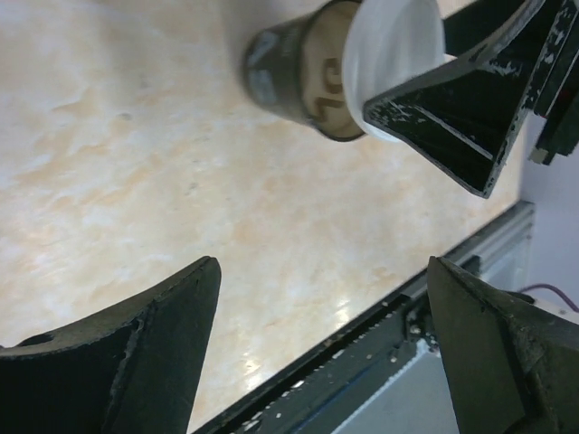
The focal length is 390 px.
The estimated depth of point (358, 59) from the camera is 19.9 cm.
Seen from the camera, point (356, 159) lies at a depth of 41.1 cm.
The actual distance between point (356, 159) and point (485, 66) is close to 27.1 cm.
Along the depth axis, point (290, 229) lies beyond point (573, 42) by 27.1 cm.
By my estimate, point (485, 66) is 14.0 cm from the camera.
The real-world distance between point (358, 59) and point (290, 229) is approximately 20.8 cm.
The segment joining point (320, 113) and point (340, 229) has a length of 20.2 cm.
